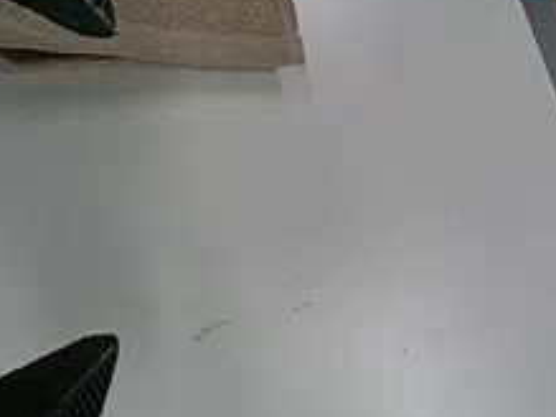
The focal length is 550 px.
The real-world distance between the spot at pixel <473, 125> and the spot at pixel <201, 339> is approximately 228 mm.
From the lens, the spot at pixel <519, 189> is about 362 mm away.
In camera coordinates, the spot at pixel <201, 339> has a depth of 249 mm.
